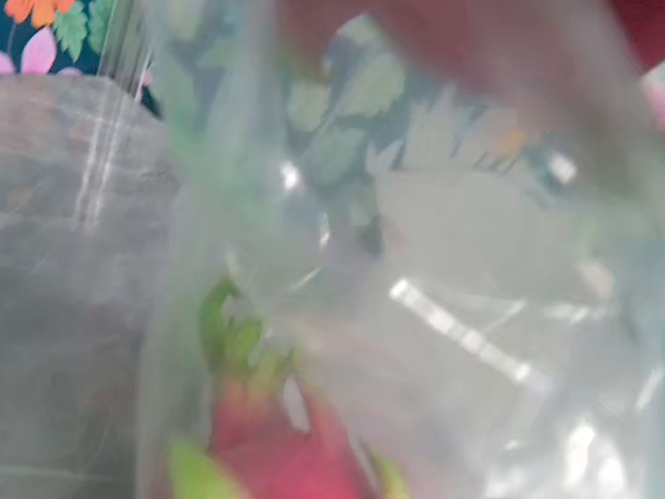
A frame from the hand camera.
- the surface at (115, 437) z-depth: 29 cm
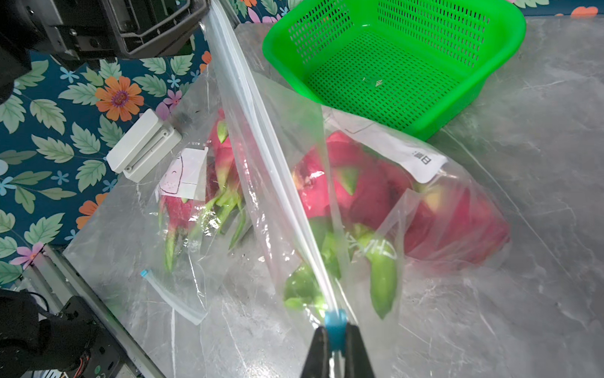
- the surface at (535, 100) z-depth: 32 cm
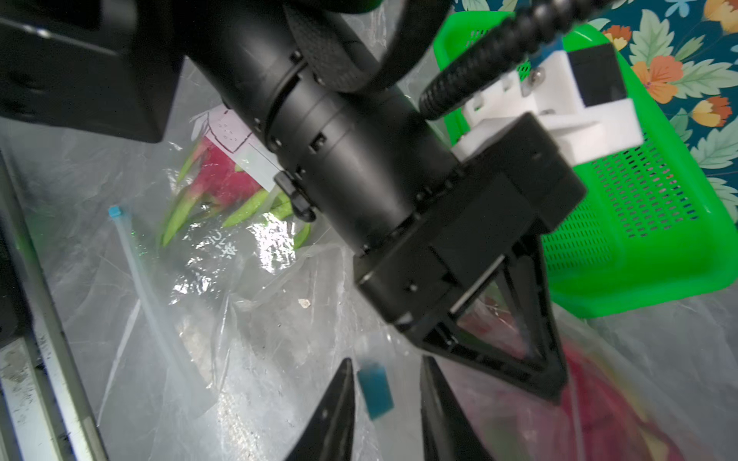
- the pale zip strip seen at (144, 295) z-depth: 27 cm
